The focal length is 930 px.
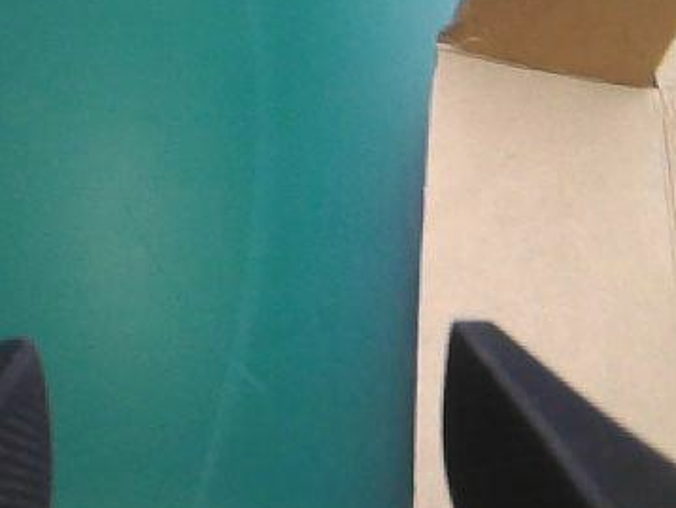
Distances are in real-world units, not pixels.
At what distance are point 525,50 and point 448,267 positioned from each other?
102 millimetres

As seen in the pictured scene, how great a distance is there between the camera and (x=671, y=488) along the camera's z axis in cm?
8.6

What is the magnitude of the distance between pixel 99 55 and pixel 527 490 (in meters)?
0.408

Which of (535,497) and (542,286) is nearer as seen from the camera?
(535,497)

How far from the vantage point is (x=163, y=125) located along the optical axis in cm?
43.2

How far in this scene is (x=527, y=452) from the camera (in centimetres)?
9.5

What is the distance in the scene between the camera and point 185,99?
438mm

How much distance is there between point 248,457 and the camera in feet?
1.167

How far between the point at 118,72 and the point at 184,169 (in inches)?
2.86

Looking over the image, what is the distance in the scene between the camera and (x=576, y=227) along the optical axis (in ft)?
1.253

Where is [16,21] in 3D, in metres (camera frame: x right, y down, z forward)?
(-0.172, -0.124, 0.479)

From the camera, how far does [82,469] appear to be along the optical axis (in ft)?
1.186

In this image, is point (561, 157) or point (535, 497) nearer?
point (535, 497)

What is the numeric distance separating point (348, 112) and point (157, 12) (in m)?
0.123

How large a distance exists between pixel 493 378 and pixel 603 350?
0.268 meters

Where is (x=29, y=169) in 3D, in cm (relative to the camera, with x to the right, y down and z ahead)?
(-14.7, -4.0, 43.1)

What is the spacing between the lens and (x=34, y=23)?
0.476 m

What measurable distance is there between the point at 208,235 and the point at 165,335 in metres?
0.048

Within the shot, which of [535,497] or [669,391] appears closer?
[535,497]

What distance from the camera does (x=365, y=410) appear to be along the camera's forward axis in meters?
0.359

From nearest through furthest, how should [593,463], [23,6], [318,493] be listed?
[593,463]
[318,493]
[23,6]

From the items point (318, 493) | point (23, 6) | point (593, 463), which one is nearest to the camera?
point (593, 463)

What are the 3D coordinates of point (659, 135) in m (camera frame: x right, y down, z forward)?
(0.130, -0.049, 0.397)
